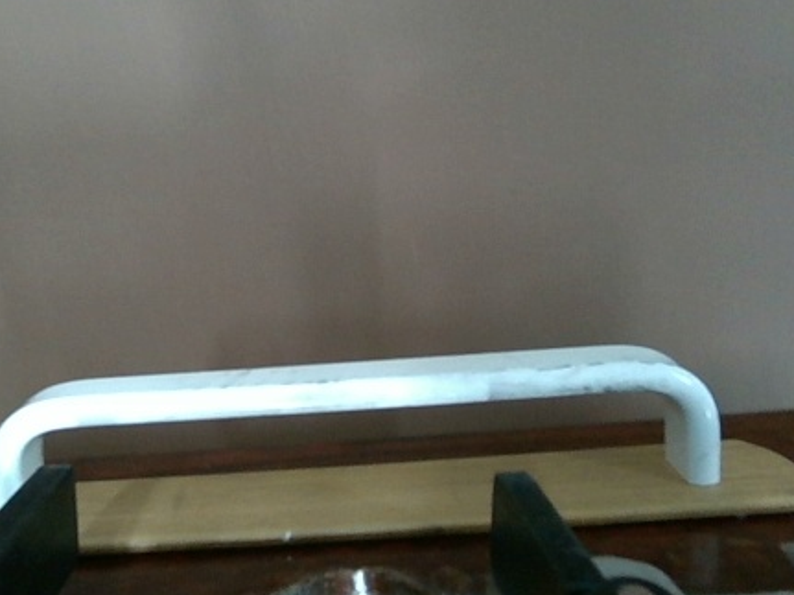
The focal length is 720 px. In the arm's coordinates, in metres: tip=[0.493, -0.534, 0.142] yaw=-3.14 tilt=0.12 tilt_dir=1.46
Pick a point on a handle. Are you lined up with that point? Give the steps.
Handle: at (343, 393)
Spot straight below the gripper: (310, 310)
Error right in the image ≈ 0.014 m
Error up in the image ≈ 0.021 m (measured in the arm's xy plane; from this camera angle, the point appears below the landing spot)
Image right, in the arm's axes = (cos(yaw), sin(yaw)) = (cos(-3.14), sin(-3.14)) = (-1.000, -0.002)
Image up, in the arm's axes = (-sin(yaw), cos(yaw)) = (0.002, -1.000)
Move = error right * image right + error up * image up = 0.014 * (-1.000, -0.002) + 0.021 * (0.002, -1.000) = (-0.014, -0.021) m
Goal = tip + move = (0.493, -0.534) + (-0.014, -0.021) = (0.479, -0.555) m
Length of the move = sqrt((-0.014)^2 + (-0.021)^2) = 0.025 m
Lined up (within 0.02 m)? 0.025 >= 0.02, so no
